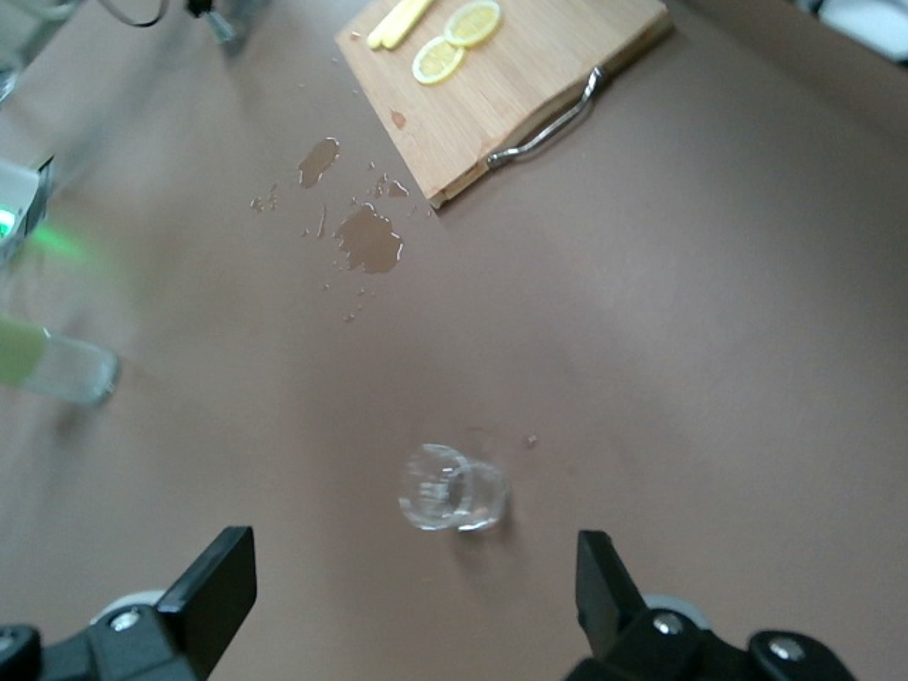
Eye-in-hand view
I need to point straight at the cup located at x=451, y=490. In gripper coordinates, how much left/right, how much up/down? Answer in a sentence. Go 0.9cm to the right and 6.8cm down.
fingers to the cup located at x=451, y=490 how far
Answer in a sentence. That's about 22.3cm.
